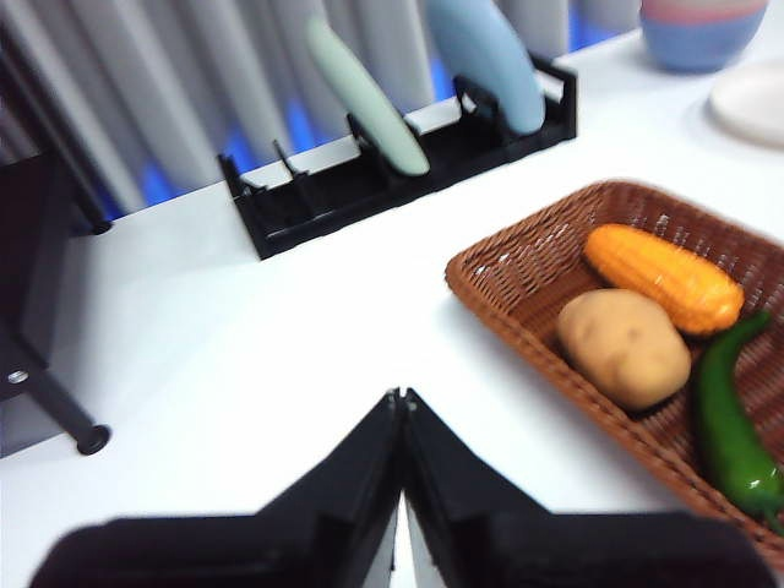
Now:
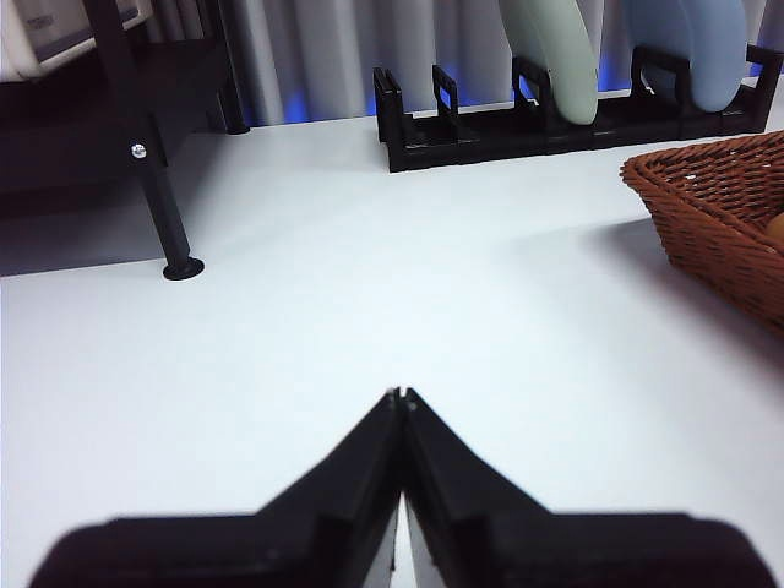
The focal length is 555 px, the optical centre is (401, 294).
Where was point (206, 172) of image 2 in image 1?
[82, 297]
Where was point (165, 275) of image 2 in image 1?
[77, 449]
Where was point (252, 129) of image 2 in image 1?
[116, 221]
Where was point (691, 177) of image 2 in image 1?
[504, 256]
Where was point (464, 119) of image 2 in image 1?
[318, 181]
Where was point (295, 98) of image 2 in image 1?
[150, 173]
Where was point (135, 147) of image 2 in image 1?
[12, 376]
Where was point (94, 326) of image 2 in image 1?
[30, 528]
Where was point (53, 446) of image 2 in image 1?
out of view
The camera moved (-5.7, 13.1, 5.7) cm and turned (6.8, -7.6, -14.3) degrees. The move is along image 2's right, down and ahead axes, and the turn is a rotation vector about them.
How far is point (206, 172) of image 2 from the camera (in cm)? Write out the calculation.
Match in image 1: (82, 297)
Lens distortion: small
Without the rotation = (82, 297) rotated by (-6.8, 7.6, 14.3) degrees = (173, 295)
Parallax in y = 295 − 172 = 123 px
Pixels from centre = 295 − 294 = 1 px
Depth = (focal length × move down − pixels from centre × move ahead) ÷ parallax = (555 × 13.1 − 1 × 5.7) ÷ 123 = (7270.5 − 5.7) ÷ 123 = 7264.8 ÷ 123 = 59.1 cm
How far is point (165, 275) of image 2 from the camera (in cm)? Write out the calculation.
Match in image 1: (77, 449)
Lens distortion: small
Without the rotation = (77, 449) rotated by (-6.8, 7.6, 14.3) degrees = (126, 434)
Parallax in y = 434 − 275 = 159 px
Pixels from centre = 434 − 294 = 140 px
Depth = (focal length × move down − pixels from centre × move ahead) ÷ parallax = (555 × 13.1 − 140 × 5.7) ÷ 159 = (7270.5 − 798) ÷ 159 = 6472.5 ÷ 159 = 40.7 cm
